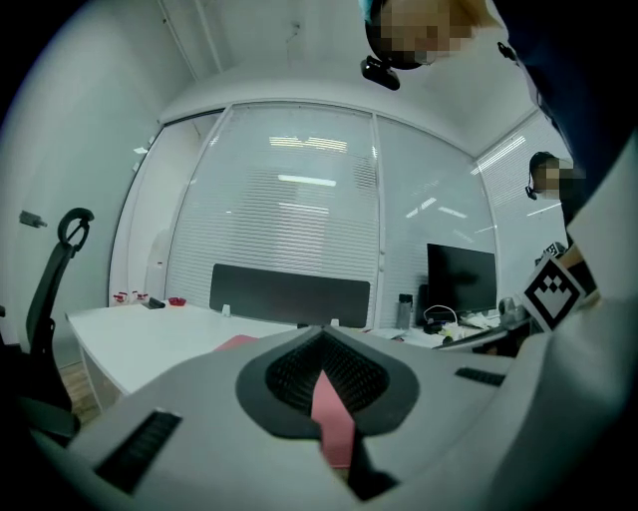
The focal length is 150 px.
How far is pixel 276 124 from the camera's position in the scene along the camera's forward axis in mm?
912

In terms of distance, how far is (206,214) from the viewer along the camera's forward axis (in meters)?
0.752

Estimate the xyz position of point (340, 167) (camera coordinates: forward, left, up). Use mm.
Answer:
(876, -140, 556)

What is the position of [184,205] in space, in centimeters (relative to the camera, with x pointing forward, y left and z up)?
(74.6, 85.7, 31.3)

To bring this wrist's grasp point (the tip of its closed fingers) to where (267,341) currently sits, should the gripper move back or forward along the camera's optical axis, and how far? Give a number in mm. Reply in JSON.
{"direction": "back", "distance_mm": 29}

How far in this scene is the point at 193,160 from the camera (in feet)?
3.007

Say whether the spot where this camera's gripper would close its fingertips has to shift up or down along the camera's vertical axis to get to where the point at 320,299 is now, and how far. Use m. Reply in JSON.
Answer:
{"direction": "down", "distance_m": 0.168}

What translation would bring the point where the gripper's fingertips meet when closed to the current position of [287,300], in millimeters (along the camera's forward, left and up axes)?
(577, 156, -171)

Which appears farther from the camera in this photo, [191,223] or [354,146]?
[354,146]

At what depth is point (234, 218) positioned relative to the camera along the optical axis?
0.765 metres

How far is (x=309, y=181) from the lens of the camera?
33.07 inches

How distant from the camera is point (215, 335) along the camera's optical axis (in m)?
0.427

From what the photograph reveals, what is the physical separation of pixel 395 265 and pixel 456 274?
0.350 m

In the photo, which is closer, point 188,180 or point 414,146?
point 188,180

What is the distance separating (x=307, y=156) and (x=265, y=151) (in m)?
0.287

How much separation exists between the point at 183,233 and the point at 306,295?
0.821m

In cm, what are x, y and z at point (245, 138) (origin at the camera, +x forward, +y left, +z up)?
(86.9, 53.2, 84.6)

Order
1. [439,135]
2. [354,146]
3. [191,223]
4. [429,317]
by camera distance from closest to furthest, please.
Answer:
[429,317], [191,223], [354,146], [439,135]

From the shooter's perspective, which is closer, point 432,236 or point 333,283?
point 333,283

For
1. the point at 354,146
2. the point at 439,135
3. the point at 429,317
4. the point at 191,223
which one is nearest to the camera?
the point at 429,317

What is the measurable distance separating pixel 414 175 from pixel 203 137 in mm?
1840

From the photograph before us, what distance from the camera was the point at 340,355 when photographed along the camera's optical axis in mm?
84

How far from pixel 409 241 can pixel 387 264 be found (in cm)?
21.9

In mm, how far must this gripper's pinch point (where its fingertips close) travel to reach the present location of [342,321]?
653

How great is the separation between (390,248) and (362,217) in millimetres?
238

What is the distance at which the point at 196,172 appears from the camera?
2.596 ft

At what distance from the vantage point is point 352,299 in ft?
2.325
